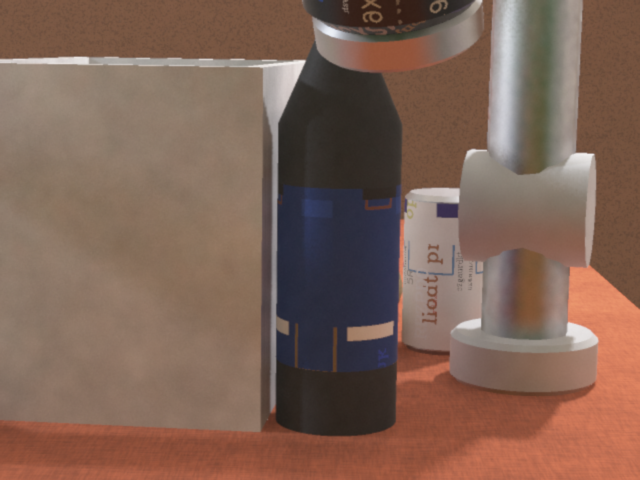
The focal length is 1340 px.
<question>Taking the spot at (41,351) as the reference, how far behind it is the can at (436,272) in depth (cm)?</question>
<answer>18.6 centimeters.</answer>
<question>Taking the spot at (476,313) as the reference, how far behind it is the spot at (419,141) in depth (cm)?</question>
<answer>231.9 centimeters.</answer>
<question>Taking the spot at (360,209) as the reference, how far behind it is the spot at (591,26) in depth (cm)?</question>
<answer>249.0 centimeters.</answer>
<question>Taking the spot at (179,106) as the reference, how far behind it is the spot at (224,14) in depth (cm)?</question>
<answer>252.3 centimeters.</answer>
